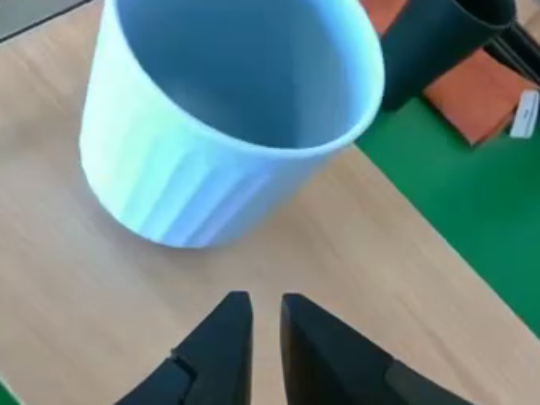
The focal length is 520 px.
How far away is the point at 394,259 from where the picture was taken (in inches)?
10.62

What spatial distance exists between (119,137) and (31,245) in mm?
71

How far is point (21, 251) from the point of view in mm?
189

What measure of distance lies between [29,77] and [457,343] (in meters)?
0.24

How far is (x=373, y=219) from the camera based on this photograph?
277 mm

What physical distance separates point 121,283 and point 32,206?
1.83 inches

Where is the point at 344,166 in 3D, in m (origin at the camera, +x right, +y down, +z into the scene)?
(0.039, -0.019, 0.282)

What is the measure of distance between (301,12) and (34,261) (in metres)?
0.13

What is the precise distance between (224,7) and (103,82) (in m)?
0.06

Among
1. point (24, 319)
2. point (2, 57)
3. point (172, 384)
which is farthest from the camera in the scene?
point (2, 57)

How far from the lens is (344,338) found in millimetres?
83

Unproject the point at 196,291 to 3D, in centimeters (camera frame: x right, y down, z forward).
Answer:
(-3.1, 3.7, 21.2)

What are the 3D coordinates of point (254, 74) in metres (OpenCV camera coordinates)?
(-0.006, -0.049, 0.201)

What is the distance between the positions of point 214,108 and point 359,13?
0.07m

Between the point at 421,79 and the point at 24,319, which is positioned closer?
the point at 24,319

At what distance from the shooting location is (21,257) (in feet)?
0.62

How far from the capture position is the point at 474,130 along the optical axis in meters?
0.56

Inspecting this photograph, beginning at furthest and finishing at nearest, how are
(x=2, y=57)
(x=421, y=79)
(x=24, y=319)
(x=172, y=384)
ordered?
(x=421, y=79) → (x=2, y=57) → (x=24, y=319) → (x=172, y=384)

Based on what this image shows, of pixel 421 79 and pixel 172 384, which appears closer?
pixel 172 384

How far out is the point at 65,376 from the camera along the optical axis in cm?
17.8

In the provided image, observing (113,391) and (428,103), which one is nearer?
(113,391)

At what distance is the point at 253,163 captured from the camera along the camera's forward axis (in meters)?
0.14

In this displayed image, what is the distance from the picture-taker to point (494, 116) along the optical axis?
571 mm
